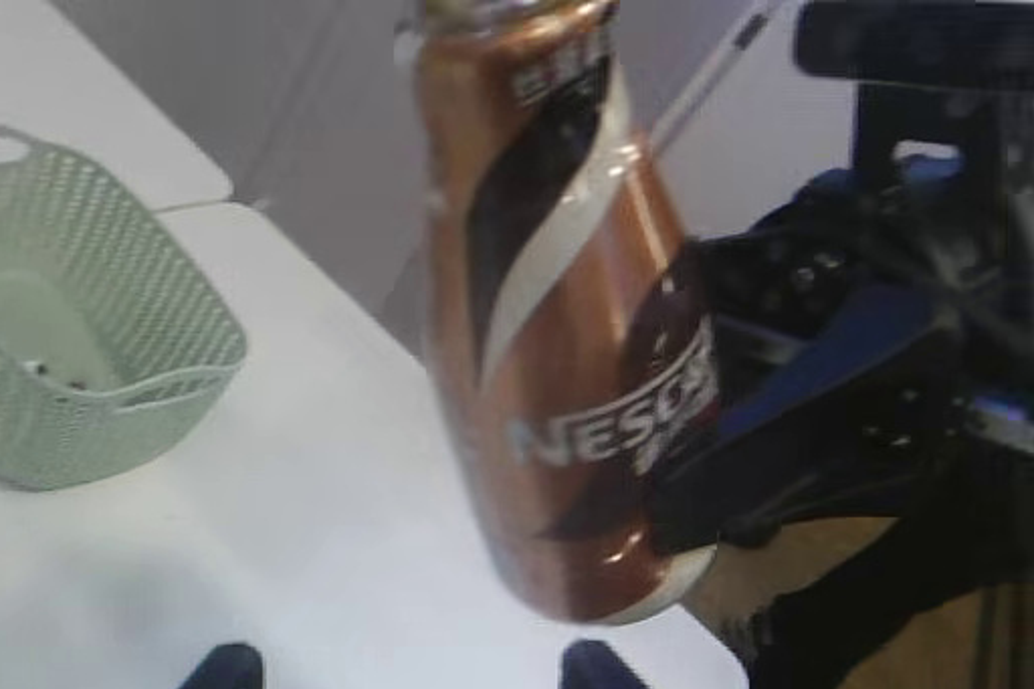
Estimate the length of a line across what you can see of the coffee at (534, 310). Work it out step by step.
Actual size ~ 5.0 cm
Edges: (428, 318), (706, 299)
Size in the image = sqrt((706 - 428)**2 + (318 - 299)**2) = 279 px
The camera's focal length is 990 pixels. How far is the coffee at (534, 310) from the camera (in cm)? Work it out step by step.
Distance from the camera = focal length * actual size / size in the image = 990 * 5.0 / 279 = 17.7 cm
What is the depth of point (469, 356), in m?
0.173
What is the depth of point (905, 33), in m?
0.229
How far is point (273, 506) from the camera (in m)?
0.657
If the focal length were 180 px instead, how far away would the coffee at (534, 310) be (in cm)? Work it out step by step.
Distance from the camera = focal length * actual size / size in the image = 180 * 5.0 / 279 = 3.2 cm
